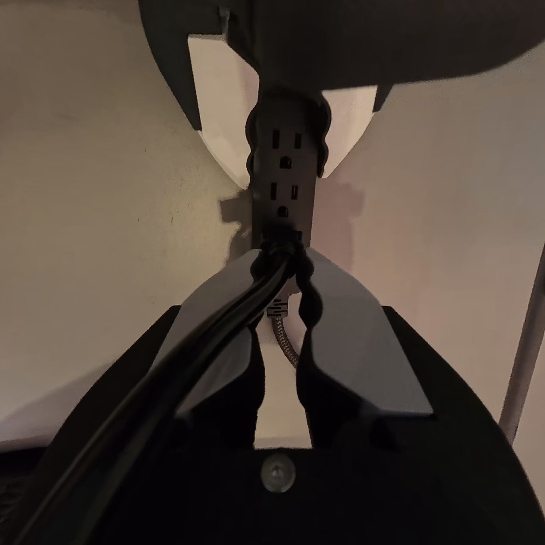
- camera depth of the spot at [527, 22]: 31 mm
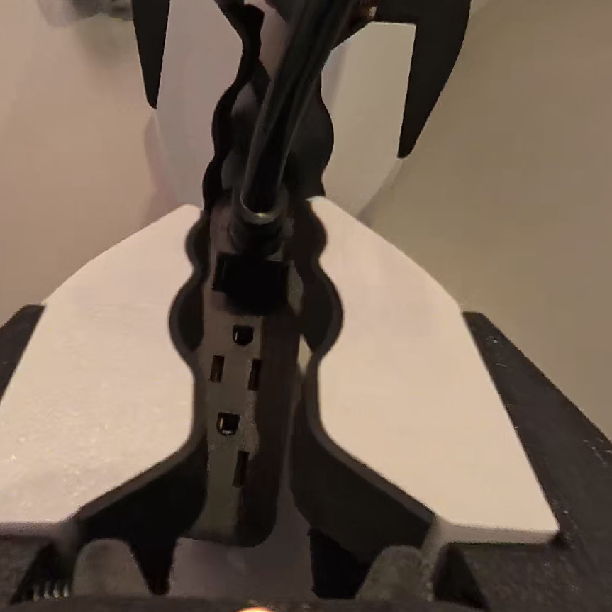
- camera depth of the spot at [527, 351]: 220 mm
